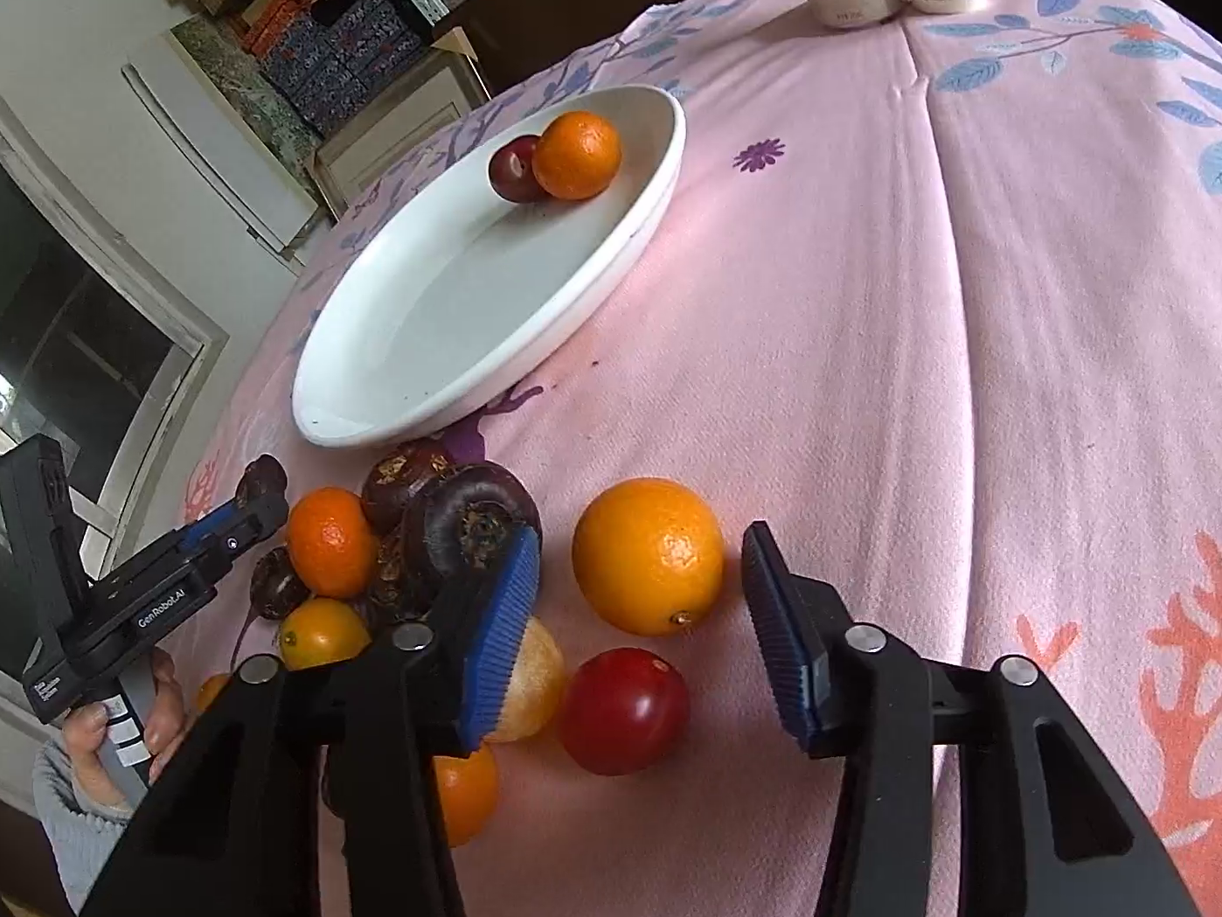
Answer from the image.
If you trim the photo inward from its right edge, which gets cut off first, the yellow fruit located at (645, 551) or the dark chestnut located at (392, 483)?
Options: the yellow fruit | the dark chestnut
the yellow fruit
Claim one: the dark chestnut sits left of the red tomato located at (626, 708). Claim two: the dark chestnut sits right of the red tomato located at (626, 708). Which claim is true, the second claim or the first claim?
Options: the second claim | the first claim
the first claim
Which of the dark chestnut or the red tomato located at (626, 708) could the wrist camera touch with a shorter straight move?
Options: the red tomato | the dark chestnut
the red tomato
